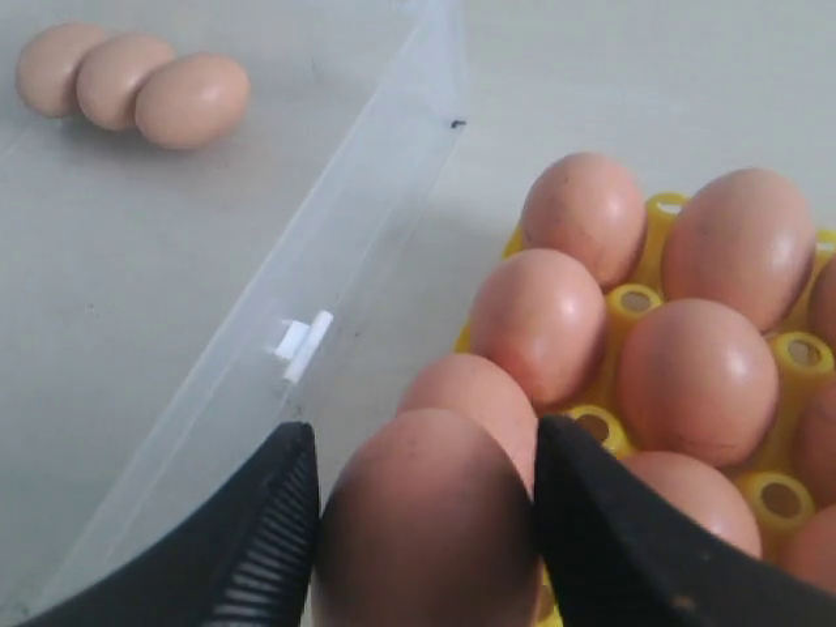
Suppose a haze effect is added that grows stronger toward the bottom of the picture; which of the brown egg at (427, 542) or the smaller-looking egg at (192, 101) looks hazier? -> the brown egg
If the smaller-looking egg at (192, 101) tows the brown egg at (427, 542) behind it, which way is the pair heading in the image, left or right? -> left
Making a two-panel strip of the smaller-looking egg at (192, 101) and the brown egg at (427, 542) arranged as they are in the photo, which panel goes on the right, the brown egg at (427, 542) or the smaller-looking egg at (192, 101)? -> the brown egg
